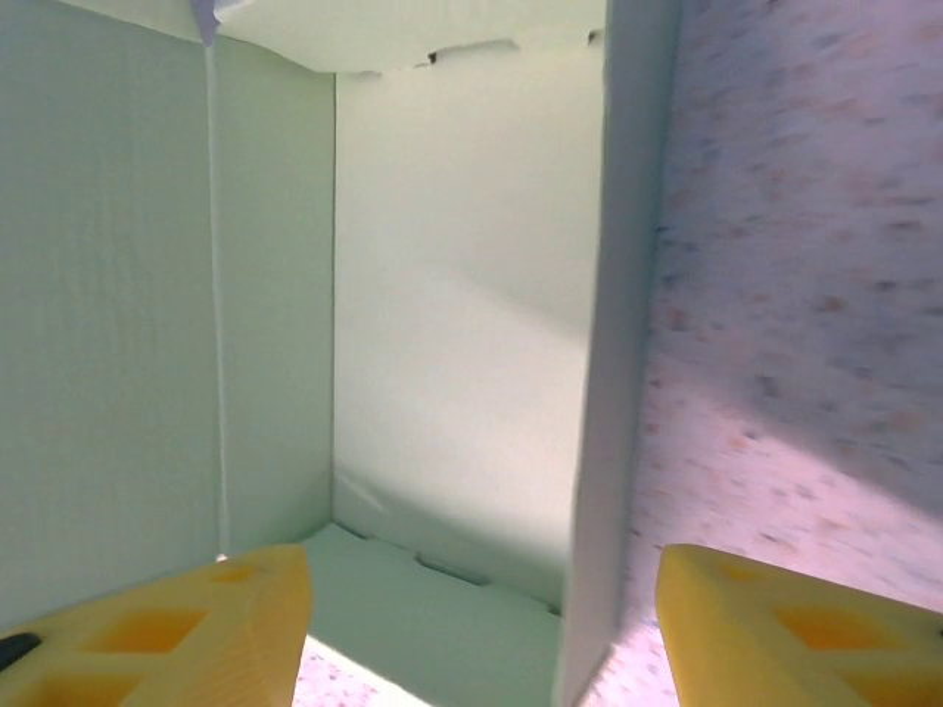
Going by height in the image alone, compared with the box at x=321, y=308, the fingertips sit lower.
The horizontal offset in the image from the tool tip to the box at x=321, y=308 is 49 millimeters to the left.
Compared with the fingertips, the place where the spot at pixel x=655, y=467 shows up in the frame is higher.
